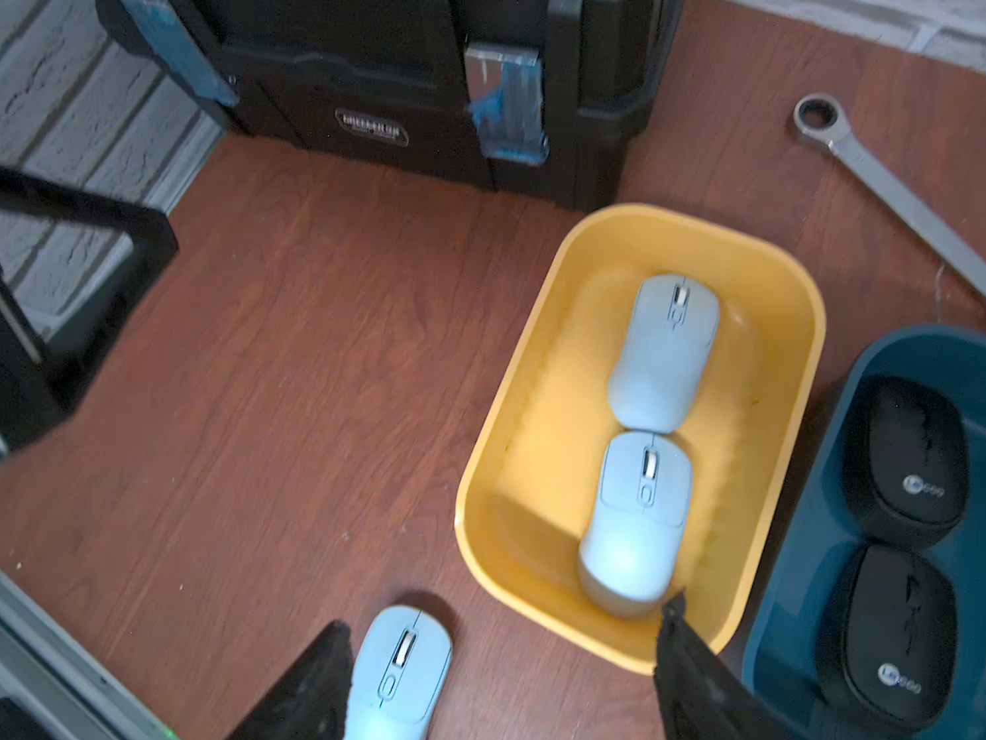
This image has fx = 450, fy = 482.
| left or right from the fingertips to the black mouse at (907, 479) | right |
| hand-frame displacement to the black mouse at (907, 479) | right 9.1 inches; down 2.8 inches; forward 6.1 inches |
